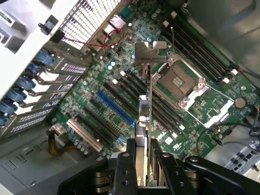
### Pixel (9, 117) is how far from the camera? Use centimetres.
21.0

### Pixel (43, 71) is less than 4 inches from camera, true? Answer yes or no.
No.

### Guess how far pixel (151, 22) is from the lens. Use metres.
0.292

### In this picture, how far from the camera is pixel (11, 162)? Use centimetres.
21.0

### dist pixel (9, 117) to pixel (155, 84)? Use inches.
9.2

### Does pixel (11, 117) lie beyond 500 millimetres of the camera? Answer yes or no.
No.

